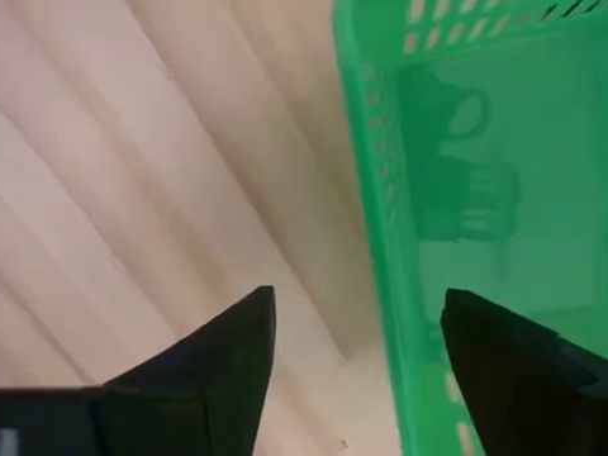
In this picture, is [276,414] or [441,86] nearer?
[441,86]

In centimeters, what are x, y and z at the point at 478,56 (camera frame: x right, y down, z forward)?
(6.4, -6.3, 14.7)

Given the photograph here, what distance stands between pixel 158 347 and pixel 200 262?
0.039 metres

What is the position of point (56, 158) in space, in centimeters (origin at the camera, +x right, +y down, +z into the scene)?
(-8.7, -2.4, 14.7)

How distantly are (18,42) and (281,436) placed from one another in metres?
0.181

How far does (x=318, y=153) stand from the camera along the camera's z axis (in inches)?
6.34

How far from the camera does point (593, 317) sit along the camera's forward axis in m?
0.169

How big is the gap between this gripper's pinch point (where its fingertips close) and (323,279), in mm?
65

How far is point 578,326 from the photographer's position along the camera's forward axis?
17.0 centimetres

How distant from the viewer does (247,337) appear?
7.7 centimetres

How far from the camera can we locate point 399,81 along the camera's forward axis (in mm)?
148

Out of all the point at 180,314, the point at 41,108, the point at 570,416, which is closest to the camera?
the point at 570,416

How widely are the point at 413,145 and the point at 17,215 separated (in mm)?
146

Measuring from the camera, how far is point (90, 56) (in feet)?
0.465

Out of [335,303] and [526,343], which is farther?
[335,303]

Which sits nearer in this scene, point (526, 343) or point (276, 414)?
point (526, 343)

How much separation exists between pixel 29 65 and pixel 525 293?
0.666 ft

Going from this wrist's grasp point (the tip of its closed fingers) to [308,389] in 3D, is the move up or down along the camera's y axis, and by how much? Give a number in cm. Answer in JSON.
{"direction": "down", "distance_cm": 5.3}

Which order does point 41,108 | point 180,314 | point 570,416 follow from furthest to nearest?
point 180,314
point 41,108
point 570,416

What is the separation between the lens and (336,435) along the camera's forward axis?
0.617 ft

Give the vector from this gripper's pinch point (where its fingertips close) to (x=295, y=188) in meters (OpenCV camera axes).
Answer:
(-0.019, -0.035, 0.055)

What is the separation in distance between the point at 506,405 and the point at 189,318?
125 mm

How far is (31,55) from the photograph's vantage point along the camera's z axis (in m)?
0.138

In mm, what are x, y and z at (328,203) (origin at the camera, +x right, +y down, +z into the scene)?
(10, -10, 165)

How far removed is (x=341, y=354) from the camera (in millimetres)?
180

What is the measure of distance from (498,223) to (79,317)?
16.8 cm

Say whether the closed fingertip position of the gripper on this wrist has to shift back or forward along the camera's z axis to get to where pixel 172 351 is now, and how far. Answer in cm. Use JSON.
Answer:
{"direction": "back", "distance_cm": 3.9}
